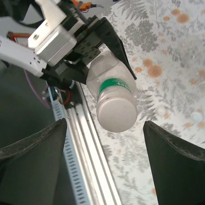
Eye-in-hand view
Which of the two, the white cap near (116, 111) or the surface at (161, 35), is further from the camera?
the surface at (161, 35)

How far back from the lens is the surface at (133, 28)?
633 millimeters

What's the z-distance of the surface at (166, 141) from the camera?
94 millimeters

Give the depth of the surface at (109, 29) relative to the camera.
219 millimeters

